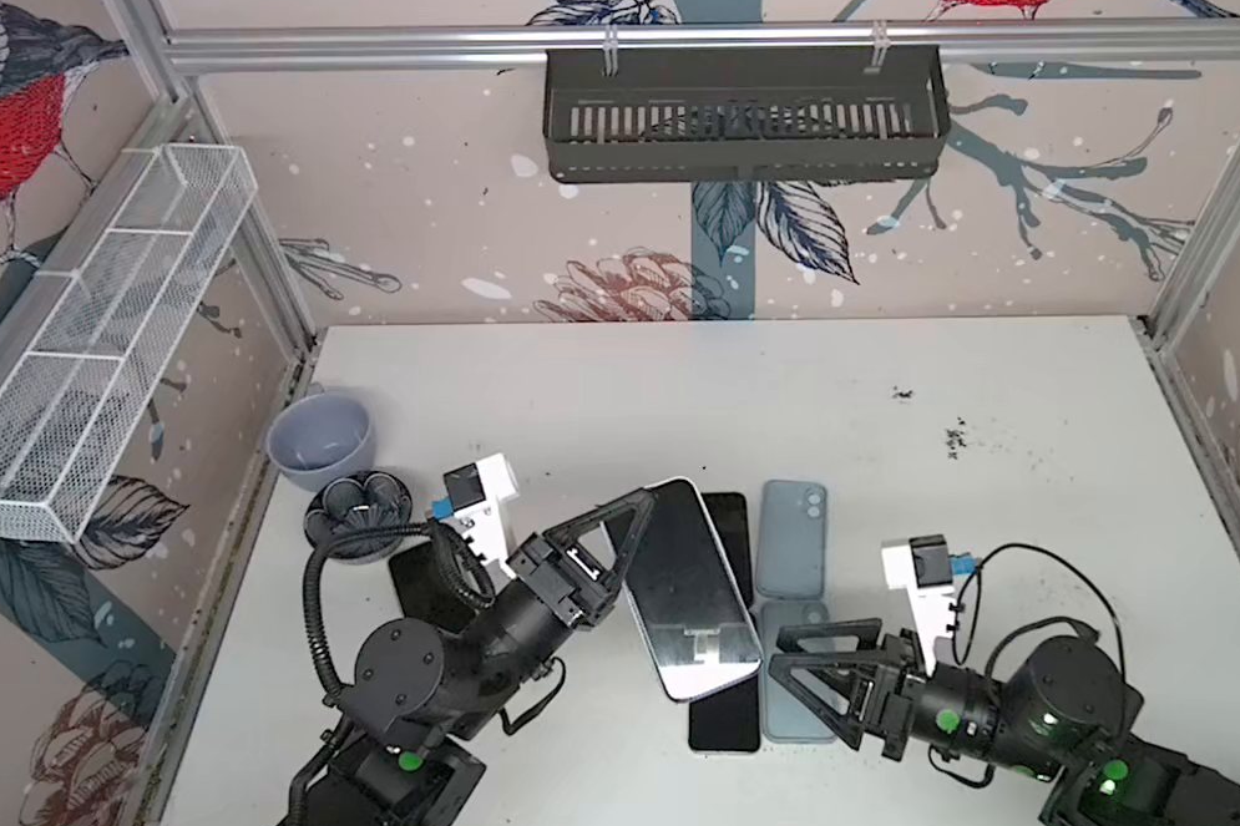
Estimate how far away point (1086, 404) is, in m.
1.173
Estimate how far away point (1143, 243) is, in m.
1.204
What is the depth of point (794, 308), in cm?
127.8
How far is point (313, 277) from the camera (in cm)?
123.0
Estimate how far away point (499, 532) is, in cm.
62.9
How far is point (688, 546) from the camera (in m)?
0.648
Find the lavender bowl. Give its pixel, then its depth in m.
(315, 439), 1.083 m
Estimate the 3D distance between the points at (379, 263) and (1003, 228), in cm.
83.3
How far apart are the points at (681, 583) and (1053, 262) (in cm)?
83.8
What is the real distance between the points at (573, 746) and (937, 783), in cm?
35.0
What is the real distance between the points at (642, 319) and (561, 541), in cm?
69.9
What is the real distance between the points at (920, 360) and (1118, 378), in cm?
26.2
